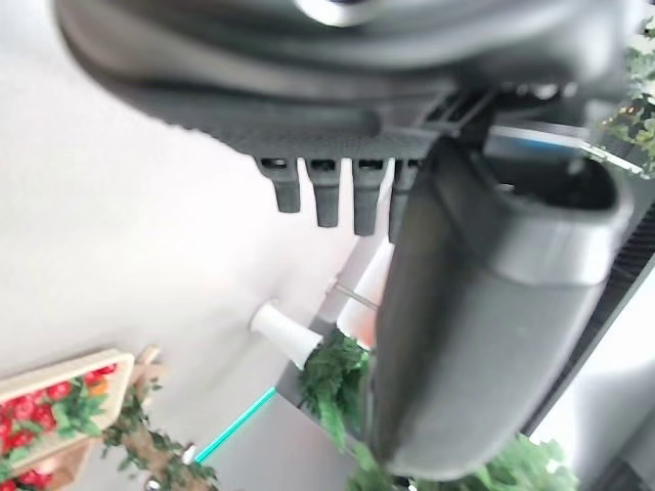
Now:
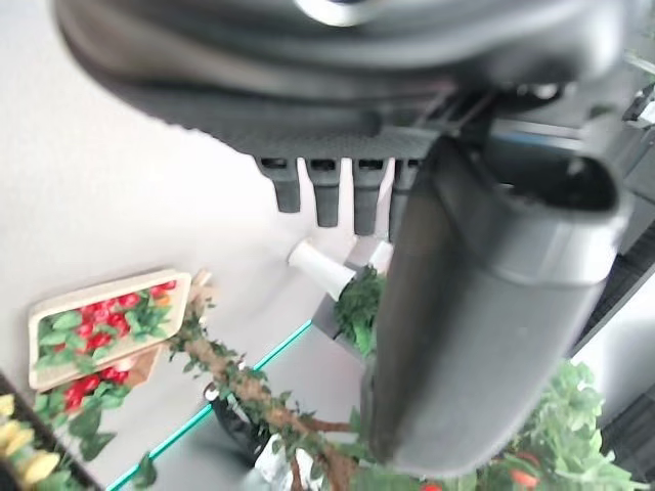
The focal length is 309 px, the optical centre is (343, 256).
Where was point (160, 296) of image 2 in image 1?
[95, 382]
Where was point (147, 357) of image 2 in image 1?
[76, 454]
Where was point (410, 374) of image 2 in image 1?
on the gripper
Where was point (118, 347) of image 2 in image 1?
[41, 445]
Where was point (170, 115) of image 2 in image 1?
on the gripper
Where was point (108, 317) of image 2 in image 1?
[32, 411]
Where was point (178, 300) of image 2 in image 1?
[117, 385]
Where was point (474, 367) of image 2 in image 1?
on the gripper
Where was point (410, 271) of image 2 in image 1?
on the gripper
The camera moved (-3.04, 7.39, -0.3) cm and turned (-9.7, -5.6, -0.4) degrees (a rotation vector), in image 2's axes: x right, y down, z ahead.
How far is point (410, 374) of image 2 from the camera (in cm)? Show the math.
In image 1: it moves with the camera, so can't triangulate
Depth ≈ 7.5 cm
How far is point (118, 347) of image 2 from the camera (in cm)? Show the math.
In image 1: (41, 445)
Lens distortion: too large to triangulate
Depth ≈ 101.9 cm
